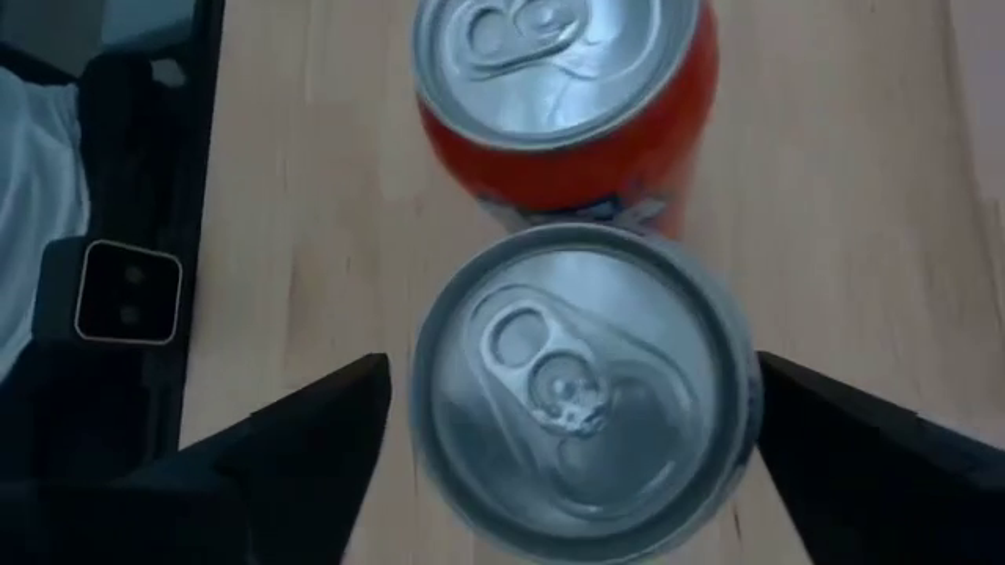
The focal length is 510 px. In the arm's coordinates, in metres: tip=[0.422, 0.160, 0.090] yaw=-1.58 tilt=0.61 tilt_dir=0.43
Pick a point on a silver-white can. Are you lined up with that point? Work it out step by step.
Silver-white can: pixel (580, 391)
Spot straight below the gripper: (556, 372)
Offset right in the image ~ 0.009 m
Offset up in the image ~ -0.004 m
Image right, in the arm's axes = (cos(yaw), sin(yaw)) = (cos(-1.58), sin(-1.58)) = (-0.009, -1.000)
Image up, in the arm's axes = (-sin(yaw), cos(yaw)) = (1.000, -0.009)
Move = offset right * image right + offset up * image up = 0.009 * (-0.009, -1.000) + (-0.004) * (1.000, -0.009) = (-0.004, -0.009) m
Target = tip + move = (0.422, 0.160) + (-0.004, -0.009) = (0.418, 0.151) m
Length of the move = sqrt((-0.004)**2 + (-0.009)**2) = 0.010 m
Lined up (within 0.02 m)? 0.010 < 0.02, so yes
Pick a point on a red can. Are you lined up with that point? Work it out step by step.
Red can: pixel (567, 94)
Spot straight below the gripper: (556, 372)
Offset right in the image ~ 0.009 m
Offset up in the image ~ 0.047 m
Image right, in the arm's axes = (cos(yaw), sin(yaw)) = (cos(-1.58), sin(-1.58)) = (-0.009, -1.000)
Image up, in the arm's axes = (-sin(yaw), cos(yaw)) = (1.000, -0.009)
Move = offset right * image right + offset up * image up = 0.009 * (-0.009, -1.000) + 0.047 * (1.000, -0.009) = (0.047, -0.009) m
Target = tip + move = (0.422, 0.160) + (0.047, -0.009) = (0.469, 0.151) m
Length of the move = sqrt(0.047**2 + (-0.009)**2) = 0.048 m
Lined up (within 0.02 m)? 0.048 >= 0.02, so no
